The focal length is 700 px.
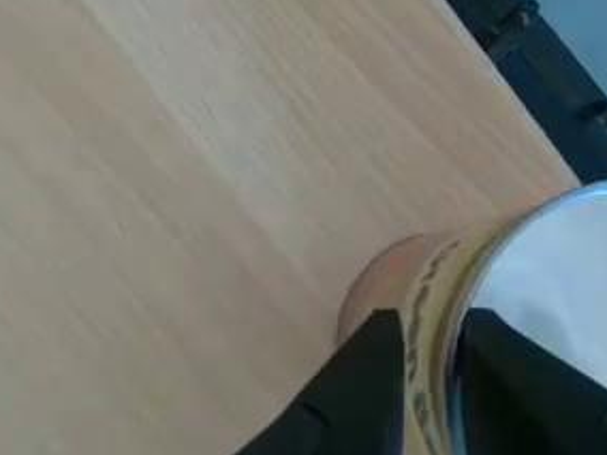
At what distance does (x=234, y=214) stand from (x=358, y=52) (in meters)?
0.060

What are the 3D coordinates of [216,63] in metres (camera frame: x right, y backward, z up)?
(-0.024, -0.198, 0.047)

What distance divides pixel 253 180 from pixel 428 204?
0.052 metres

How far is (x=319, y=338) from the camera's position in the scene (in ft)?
0.645

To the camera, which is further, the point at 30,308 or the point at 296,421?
the point at 30,308

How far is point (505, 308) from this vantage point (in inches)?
4.44

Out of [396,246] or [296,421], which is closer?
[296,421]

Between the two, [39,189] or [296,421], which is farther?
[39,189]

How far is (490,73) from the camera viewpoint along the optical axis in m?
0.208

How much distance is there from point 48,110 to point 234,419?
0.322ft

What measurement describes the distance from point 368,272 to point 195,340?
0.169ft

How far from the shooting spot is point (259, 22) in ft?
0.657

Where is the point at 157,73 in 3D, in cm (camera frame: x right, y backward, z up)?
(-4.0, -19.6, 4.3)

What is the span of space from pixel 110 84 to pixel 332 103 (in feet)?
0.204

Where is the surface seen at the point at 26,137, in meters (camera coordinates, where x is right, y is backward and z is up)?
(-0.074, -0.190, 0.024)

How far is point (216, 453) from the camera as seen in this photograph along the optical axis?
0.625ft

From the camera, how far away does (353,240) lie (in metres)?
0.200

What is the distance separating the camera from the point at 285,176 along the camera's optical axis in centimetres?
19.8

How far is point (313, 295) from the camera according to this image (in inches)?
7.76

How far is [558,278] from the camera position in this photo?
0.375 feet

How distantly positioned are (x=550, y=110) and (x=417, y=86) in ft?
1.944
